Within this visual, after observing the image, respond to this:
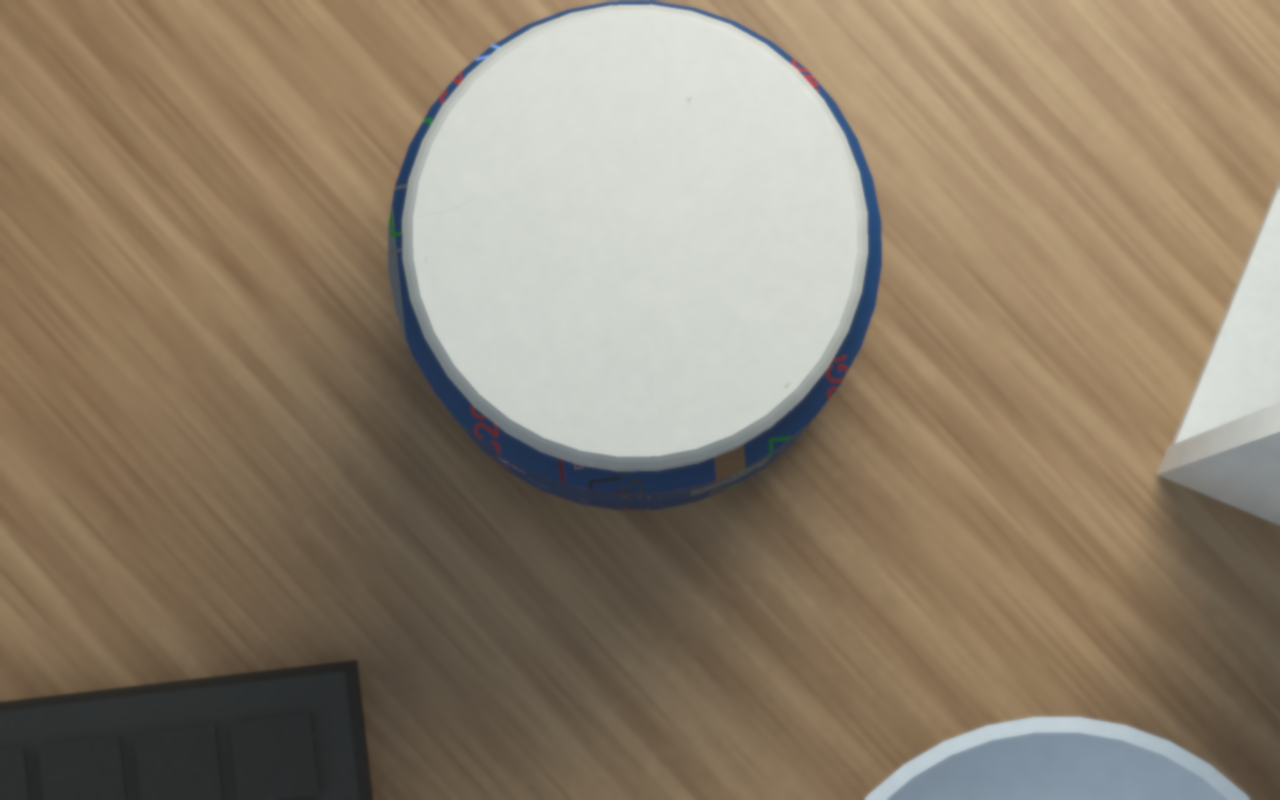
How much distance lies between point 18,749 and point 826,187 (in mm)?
209

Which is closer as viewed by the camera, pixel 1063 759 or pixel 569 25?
pixel 569 25

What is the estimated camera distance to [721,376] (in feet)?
2.401

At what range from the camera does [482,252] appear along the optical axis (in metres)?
0.733

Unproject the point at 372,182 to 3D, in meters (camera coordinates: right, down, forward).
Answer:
(-0.054, -0.044, 0.849)

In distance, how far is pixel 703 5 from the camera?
0.852 m

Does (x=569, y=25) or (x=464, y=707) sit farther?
(x=464, y=707)

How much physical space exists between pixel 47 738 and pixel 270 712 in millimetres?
44

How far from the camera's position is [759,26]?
0.851 m

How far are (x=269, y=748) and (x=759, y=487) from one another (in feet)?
0.366

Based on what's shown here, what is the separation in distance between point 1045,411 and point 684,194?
0.140 metres

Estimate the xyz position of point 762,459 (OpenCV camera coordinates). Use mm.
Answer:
(22, 11, 764)

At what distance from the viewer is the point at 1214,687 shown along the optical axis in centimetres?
84.3

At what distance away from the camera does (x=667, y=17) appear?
736 millimetres

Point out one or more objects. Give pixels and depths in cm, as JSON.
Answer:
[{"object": "jar", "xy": [634, 252], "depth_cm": 73.3}]

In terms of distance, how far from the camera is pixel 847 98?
0.850 metres

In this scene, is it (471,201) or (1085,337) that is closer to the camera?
(471,201)

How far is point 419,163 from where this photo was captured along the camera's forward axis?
0.735 meters
